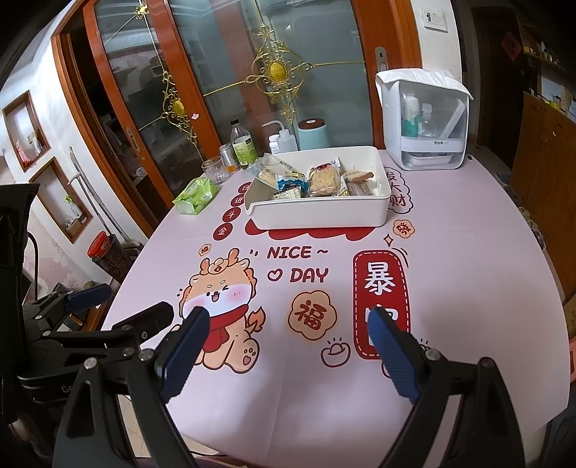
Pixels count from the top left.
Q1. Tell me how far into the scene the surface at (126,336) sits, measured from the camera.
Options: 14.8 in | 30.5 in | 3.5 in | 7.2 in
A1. 3.5 in

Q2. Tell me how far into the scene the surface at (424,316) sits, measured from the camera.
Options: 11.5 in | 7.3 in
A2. 11.5 in

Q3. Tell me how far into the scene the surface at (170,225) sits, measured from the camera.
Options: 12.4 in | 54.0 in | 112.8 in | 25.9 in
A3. 25.9 in

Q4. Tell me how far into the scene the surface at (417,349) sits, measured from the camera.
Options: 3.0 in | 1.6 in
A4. 3.0 in

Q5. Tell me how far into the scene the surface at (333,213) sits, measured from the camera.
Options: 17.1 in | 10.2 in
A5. 17.1 in

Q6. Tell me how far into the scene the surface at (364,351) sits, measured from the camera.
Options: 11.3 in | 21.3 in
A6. 11.3 in

